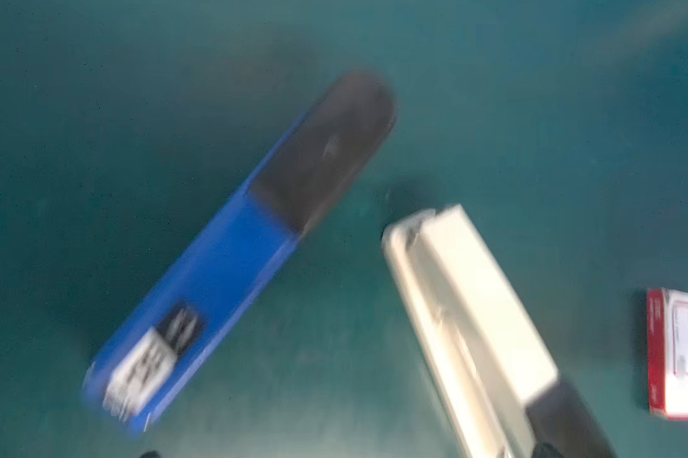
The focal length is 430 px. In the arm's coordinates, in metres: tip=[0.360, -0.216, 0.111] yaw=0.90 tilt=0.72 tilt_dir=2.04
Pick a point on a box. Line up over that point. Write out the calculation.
Box: at (678, 376)
Spot straight below the gripper: (262, 369)
Error right in the picture ≈ 0.247 m
Error up in the picture ≈ -0.017 m
Picture right, in the arm's axes = (cos(yaw), sin(yaw)) = (cos(0.90), sin(0.90)) = (0.622, 0.783)
Picture up, in the arm's axes = (-sin(yaw), cos(yaw)) = (-0.783, 0.622)
Move = error right · picture right + error up · picture up = 0.247 · (0.622, 0.783) + (-0.017) · (-0.783, 0.622) = (0.167, 0.183) m
Target = tip + move = (0.360, -0.216) + (0.167, 0.183) = (0.527, -0.033) m
Distance to move = √(0.167² + 0.183²) = 0.248 m
Lined up already (within 0.02 m)? 0.248 ≥ 0.02, so no
